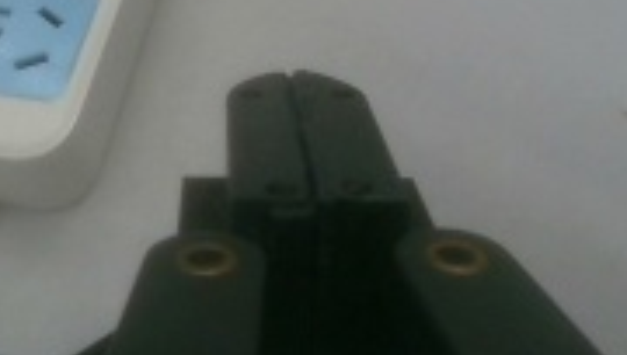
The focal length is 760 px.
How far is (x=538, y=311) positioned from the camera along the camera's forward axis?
6.9 cm

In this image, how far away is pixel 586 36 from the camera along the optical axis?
0.728ft

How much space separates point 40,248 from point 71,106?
0.04 metres

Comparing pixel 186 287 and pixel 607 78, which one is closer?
pixel 186 287

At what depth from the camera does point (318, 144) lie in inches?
3.72

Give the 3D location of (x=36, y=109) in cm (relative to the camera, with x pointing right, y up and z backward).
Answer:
(-6.3, 1.5, -16.6)

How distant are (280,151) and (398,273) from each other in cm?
2.6

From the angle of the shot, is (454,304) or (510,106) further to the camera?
(510,106)

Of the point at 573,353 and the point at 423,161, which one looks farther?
the point at 423,161

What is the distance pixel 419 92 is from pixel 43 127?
101mm

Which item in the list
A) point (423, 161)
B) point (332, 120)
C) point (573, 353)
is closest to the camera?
point (573, 353)

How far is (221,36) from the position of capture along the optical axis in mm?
215

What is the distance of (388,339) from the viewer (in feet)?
0.26

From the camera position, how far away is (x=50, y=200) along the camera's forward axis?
0.591 feet

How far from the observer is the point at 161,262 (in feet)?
0.24

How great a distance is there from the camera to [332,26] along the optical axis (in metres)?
0.22

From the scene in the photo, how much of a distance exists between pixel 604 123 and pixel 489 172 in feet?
0.12

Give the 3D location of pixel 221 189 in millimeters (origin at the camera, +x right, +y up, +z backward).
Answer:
(-11, -1, -93)

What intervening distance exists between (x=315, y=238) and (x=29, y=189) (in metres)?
0.11

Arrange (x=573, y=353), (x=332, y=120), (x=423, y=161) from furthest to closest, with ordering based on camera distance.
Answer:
1. (x=423, y=161)
2. (x=332, y=120)
3. (x=573, y=353)

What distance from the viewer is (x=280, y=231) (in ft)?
0.27

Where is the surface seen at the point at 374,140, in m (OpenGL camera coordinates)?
(0.007, 0.005, -0.097)

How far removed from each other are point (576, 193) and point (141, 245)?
0.11m
